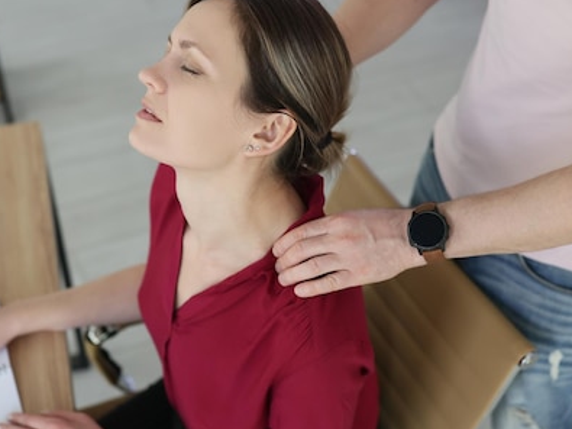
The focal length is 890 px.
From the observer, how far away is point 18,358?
1382 mm

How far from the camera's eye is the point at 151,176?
2.99 m

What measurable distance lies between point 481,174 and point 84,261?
1.59 metres

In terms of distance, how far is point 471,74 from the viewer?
1.43 m

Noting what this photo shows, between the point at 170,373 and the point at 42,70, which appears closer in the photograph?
the point at 170,373

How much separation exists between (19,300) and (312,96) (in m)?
0.63

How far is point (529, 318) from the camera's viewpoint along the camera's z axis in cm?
142

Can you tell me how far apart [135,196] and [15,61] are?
0.96m

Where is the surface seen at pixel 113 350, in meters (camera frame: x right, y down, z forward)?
(-0.47, 0.37, 2.42)

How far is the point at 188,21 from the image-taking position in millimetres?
1174

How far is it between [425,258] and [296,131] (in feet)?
0.77

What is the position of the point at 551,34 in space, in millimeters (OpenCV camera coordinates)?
(362, -247, 1237)

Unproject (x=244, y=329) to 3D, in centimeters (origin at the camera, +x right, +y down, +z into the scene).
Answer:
(-6, 16, 123)

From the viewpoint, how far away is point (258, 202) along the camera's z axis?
1.25 m

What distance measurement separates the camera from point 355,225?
116 cm

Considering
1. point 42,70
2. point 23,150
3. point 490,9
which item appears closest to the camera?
point 490,9

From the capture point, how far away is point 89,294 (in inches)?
59.2

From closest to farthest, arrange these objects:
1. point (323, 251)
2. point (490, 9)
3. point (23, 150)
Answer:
1. point (323, 251)
2. point (490, 9)
3. point (23, 150)

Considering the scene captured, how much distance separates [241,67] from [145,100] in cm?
14

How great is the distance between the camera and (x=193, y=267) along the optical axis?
1.34 m

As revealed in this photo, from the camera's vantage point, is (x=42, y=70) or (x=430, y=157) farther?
(x=42, y=70)

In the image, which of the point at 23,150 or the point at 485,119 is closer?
the point at 485,119

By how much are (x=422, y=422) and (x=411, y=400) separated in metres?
0.04
